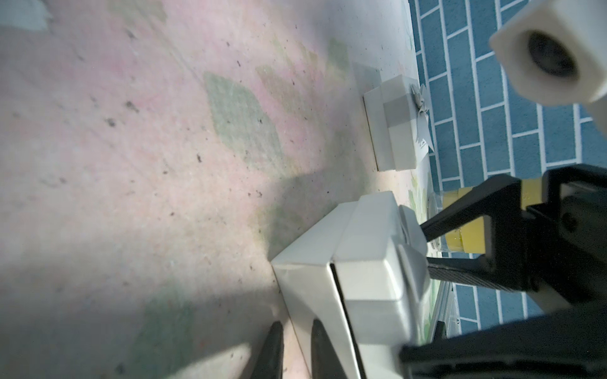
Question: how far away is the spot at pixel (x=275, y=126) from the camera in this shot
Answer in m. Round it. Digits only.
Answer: 0.11

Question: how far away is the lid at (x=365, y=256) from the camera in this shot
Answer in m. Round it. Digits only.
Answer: 0.08

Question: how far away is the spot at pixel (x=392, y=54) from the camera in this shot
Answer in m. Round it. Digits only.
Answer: 0.30

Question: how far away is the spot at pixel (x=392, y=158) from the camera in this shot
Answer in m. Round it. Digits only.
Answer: 0.21

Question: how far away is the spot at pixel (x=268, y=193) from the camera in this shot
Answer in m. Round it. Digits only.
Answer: 0.10

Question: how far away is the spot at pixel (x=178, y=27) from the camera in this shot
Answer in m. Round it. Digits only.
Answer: 0.08

